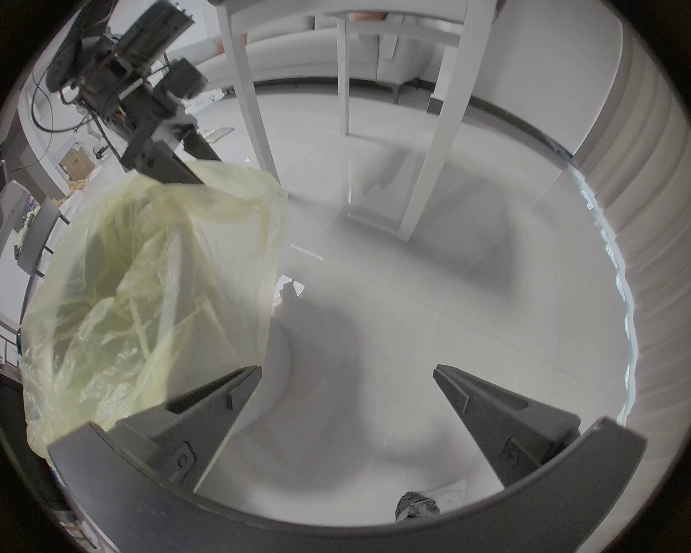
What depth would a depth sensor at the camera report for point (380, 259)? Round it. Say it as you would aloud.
thirty-four centimetres

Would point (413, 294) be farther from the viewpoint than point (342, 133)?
no

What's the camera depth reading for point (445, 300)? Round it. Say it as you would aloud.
thirty-one centimetres

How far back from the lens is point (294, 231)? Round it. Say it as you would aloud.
thirty-seven centimetres

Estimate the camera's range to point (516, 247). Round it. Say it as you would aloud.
thirty-six centimetres

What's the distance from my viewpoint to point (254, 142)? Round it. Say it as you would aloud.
thirty-one centimetres

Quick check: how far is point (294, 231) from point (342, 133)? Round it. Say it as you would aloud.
forty-seven centimetres

